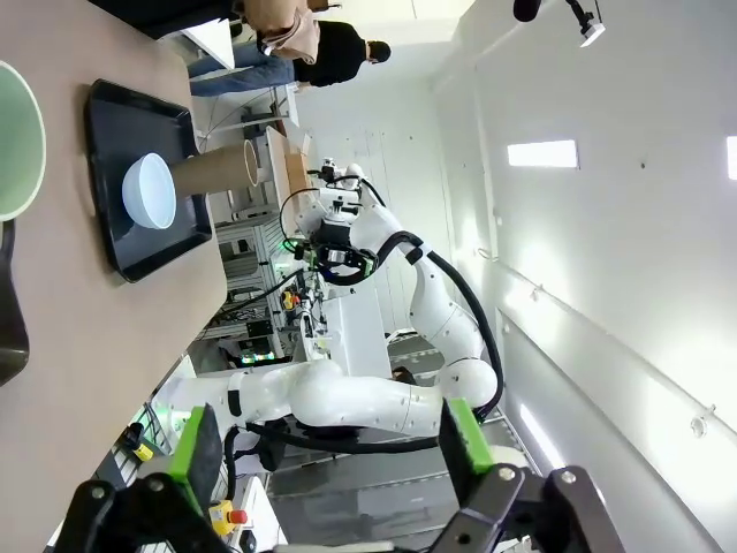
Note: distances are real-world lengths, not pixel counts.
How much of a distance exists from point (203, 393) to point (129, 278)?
0.416 meters

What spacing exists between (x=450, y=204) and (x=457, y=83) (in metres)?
1.657

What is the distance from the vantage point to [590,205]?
7.458ft

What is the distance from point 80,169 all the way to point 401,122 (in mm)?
4993

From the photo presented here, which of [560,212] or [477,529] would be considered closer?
[477,529]

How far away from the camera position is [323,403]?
0.800 meters

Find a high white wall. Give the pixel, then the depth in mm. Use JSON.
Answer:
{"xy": [645, 265], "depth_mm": 1820}

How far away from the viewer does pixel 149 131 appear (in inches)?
24.88

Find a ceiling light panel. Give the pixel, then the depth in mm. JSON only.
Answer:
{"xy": [544, 153], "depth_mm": 2721}

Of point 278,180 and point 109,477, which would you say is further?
point 278,180

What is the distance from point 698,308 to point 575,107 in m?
1.416

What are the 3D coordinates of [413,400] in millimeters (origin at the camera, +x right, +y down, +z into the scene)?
(111, 235, 829)

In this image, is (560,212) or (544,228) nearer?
(560,212)

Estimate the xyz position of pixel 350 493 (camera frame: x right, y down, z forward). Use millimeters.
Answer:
(-88, 2036, 3753)

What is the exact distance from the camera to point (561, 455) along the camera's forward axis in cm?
298.8

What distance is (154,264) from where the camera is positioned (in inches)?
23.13

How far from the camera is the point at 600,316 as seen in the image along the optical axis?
234.3 centimetres

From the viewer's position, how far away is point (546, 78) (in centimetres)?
240.0

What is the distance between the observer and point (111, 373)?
0.458 meters
